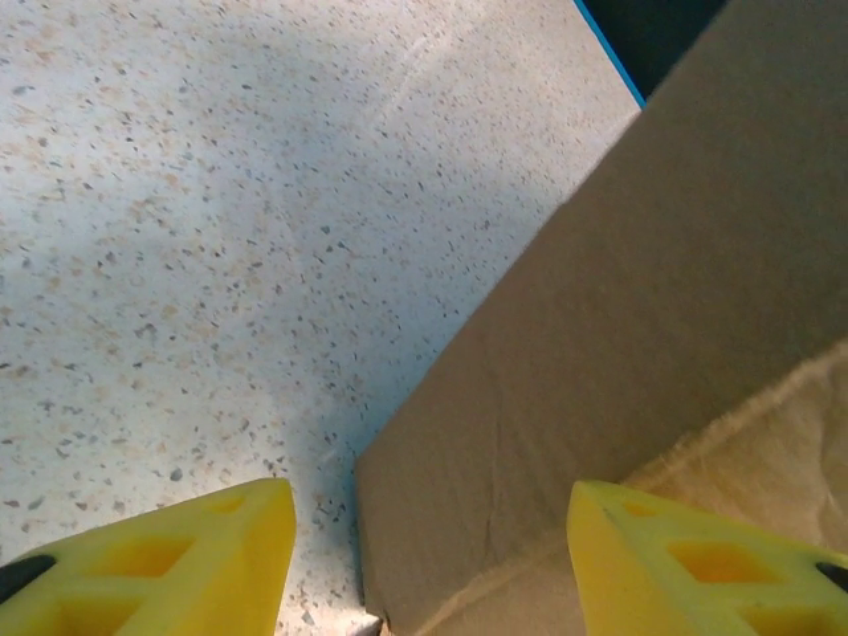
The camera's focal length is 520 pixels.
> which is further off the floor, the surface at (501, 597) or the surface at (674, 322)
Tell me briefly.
It's the surface at (674, 322).
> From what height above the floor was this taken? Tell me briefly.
The camera is at 15.9 centimeters.
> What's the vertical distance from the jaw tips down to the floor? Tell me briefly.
The tips are 8.3 centimeters up.
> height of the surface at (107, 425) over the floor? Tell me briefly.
It's 0.0 centimeters up.
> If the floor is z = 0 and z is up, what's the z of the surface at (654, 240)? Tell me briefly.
Its height is 12.9 centimeters.
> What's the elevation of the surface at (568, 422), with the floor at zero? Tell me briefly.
Its height is 9.9 centimeters.
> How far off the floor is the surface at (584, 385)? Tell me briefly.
Its height is 10.5 centimeters.
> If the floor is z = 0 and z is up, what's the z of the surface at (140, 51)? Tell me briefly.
It's 0.0 centimeters up.
